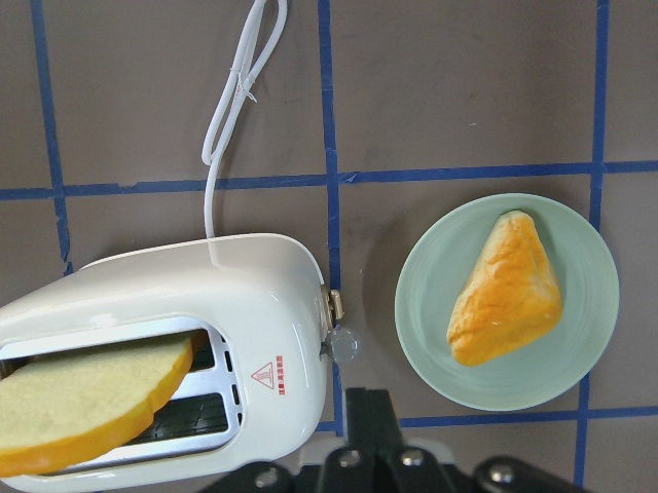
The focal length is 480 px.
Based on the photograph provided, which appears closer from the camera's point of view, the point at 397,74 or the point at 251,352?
the point at 251,352

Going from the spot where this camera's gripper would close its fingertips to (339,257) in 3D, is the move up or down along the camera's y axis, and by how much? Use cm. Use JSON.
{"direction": "up", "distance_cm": 4.7}

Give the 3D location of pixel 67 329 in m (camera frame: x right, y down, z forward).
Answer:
(-0.157, 0.050, 0.278)

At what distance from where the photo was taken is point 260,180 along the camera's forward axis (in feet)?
1.390

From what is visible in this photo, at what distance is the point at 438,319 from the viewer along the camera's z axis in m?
0.442

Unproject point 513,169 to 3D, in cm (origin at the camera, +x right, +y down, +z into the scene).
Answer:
(15.9, -6.6, 42.5)

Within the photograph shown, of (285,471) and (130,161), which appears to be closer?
(285,471)

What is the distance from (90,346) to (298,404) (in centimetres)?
14.0

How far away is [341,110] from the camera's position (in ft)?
1.360

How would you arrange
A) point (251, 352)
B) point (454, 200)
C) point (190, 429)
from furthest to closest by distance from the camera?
point (454, 200), point (190, 429), point (251, 352)

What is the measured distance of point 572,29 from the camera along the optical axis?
0.405m

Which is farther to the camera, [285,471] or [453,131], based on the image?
[453,131]

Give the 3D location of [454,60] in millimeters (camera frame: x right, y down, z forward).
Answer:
(103, -158, 408)

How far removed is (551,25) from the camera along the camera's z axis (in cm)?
40.4

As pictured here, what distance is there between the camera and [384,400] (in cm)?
14.9

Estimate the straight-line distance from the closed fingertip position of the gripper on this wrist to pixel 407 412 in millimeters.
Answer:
327

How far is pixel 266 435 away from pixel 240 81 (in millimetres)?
277

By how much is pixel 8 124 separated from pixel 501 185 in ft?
1.440

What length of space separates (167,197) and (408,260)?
22.2cm

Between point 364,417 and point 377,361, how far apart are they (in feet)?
1.070

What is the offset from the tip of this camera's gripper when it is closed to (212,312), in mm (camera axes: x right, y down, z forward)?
(-82, -20, 117)

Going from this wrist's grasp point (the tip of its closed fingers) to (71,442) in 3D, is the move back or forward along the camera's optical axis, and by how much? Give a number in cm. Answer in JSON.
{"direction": "forward", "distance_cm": 5.7}

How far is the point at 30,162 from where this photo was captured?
42.0cm

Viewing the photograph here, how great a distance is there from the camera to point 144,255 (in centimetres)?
40.7

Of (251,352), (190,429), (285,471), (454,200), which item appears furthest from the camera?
(454,200)

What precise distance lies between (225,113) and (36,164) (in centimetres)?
17.6

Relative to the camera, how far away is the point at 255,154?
1.378 feet
